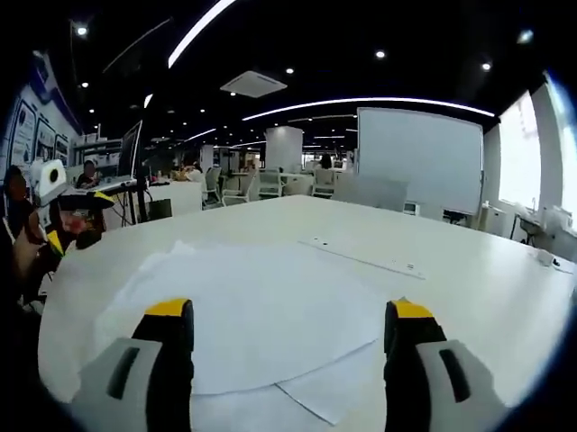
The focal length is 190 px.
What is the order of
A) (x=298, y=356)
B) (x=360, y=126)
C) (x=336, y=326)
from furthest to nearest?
(x=360, y=126)
(x=336, y=326)
(x=298, y=356)

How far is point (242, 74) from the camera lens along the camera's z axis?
2.33m

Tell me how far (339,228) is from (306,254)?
0.21 m

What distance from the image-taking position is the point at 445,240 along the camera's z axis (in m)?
0.44

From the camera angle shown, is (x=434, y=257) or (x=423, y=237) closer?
(x=434, y=257)

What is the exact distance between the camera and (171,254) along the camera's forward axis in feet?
1.07

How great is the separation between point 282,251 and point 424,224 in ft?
1.95

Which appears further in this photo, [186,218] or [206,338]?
[186,218]

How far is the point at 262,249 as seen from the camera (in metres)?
0.39

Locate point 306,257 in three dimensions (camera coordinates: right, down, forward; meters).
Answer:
(0.033, 0.076, 0.362)

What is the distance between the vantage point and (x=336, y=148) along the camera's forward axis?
179.77 inches

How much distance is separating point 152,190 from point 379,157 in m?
2.06

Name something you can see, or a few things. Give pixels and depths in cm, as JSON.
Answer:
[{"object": "long thin white strip", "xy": [366, 256], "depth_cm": 37.2}, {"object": "whiteboard", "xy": [418, 163], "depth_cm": 91.6}]

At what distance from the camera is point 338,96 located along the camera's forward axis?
3.50 m

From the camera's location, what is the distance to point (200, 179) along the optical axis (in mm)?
2379

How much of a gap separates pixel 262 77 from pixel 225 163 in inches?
107.54

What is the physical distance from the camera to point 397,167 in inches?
39.22

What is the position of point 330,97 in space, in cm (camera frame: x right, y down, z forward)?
(94.4, -275.6, 360.8)
